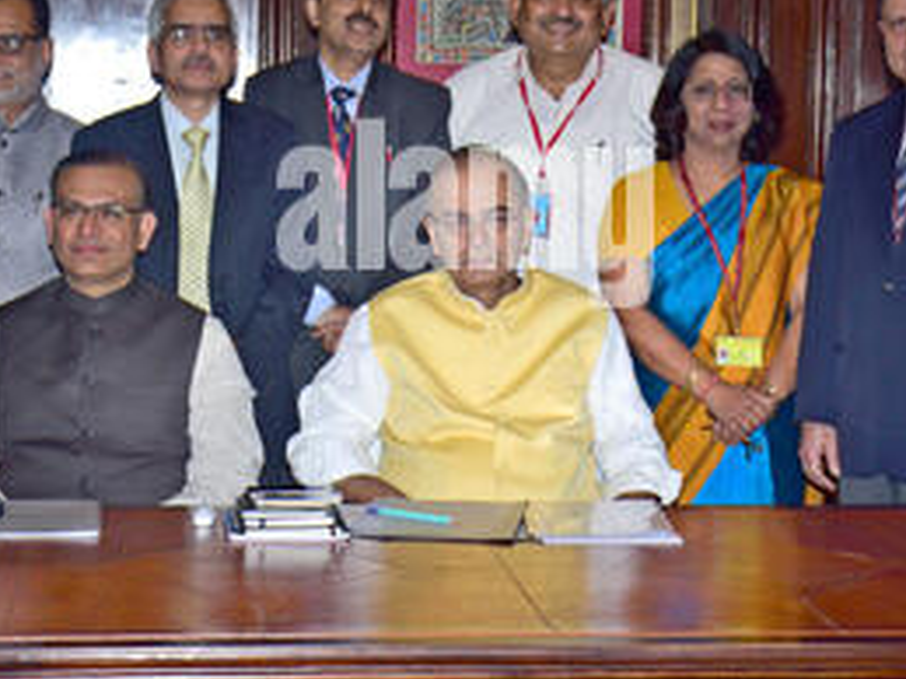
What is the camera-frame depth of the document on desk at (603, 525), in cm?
233.0
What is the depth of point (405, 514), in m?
2.339
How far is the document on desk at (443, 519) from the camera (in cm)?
231.6
